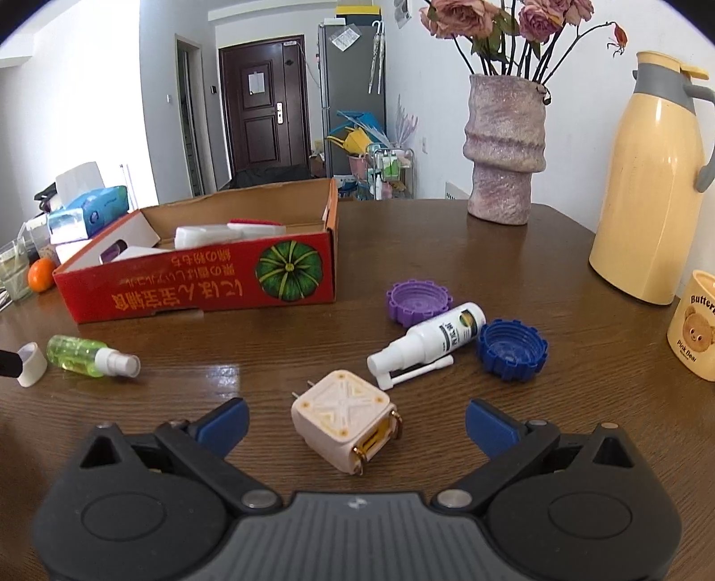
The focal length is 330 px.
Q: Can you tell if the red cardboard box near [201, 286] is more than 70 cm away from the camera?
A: nope
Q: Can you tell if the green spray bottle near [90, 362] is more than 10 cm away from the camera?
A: yep
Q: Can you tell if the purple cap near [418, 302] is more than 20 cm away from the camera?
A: yep
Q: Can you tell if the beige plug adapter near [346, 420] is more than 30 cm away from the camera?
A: nope
